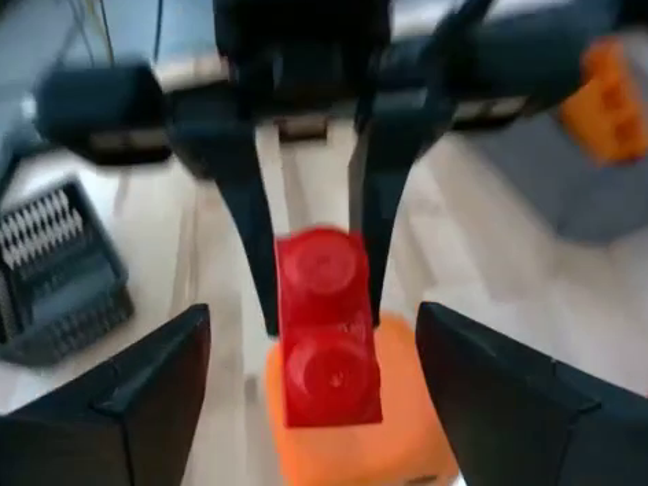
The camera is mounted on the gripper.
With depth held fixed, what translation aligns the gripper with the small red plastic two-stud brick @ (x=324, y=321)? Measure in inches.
0.2 inches right, 0.4 inches down.
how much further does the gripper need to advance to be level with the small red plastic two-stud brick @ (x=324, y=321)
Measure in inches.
0.7 inches.
